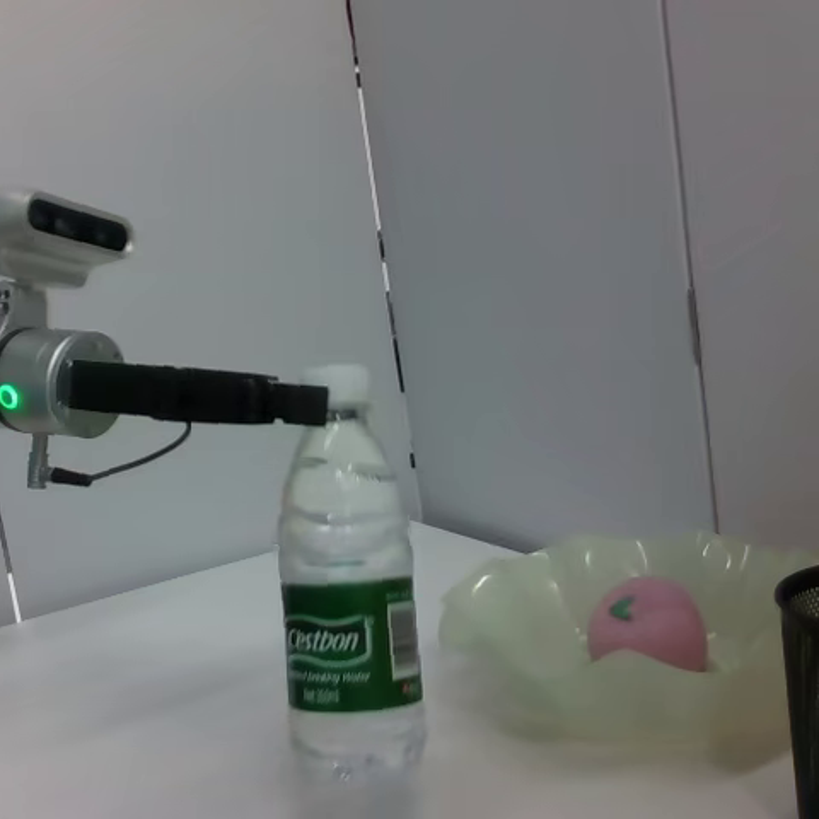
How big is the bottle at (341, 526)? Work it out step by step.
Real size: about 18.7 cm
Endpoints: (330, 367), (360, 777)
Size in pixels = sqrt((360 - 330)^2 + (777 - 367)^2) = 411 px
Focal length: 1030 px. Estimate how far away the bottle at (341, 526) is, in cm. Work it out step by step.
Distance = focal length * real size / size in pixels = 1030 * 18.7 / 411 = 46.9 cm
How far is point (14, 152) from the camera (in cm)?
87.8
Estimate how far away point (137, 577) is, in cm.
95.8
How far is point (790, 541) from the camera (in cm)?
61.5
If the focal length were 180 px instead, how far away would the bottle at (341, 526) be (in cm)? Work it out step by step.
Distance = focal length * real size / size in pixels = 180 * 18.7 / 411 = 8.2 cm
